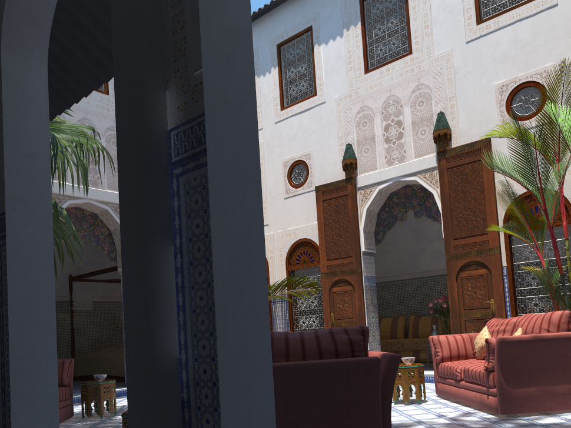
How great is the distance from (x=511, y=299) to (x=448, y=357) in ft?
3.99

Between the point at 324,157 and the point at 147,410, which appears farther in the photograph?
the point at 324,157

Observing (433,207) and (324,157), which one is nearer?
(433,207)

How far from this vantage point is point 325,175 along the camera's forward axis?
6912 mm

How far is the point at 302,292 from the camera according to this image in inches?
228

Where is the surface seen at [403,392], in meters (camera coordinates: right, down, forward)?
(0.98, 1.47, 4.10)

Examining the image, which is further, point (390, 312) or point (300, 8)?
point (390, 312)

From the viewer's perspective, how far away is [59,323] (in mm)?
8365

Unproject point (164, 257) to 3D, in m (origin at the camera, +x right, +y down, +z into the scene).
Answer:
(-0.30, 0.11, 1.27)

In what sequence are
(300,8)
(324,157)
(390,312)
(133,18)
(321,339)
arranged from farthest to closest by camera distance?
(390,312), (300,8), (324,157), (321,339), (133,18)

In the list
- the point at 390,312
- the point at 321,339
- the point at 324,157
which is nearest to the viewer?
the point at 321,339

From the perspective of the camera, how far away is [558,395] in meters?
3.33

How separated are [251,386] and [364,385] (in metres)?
1.06

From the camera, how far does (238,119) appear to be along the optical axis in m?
1.11

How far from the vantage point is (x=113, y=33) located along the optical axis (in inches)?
51.3

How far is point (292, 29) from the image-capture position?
7.63m

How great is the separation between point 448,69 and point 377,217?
1.84 meters

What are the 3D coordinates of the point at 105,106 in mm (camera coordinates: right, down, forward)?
(-2247, -1314, 6725)

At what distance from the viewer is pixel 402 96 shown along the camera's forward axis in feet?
20.7

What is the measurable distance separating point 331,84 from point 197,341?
6.22 meters

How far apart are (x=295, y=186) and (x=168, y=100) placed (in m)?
5.87

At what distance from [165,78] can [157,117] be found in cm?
12

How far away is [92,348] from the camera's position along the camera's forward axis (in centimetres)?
868
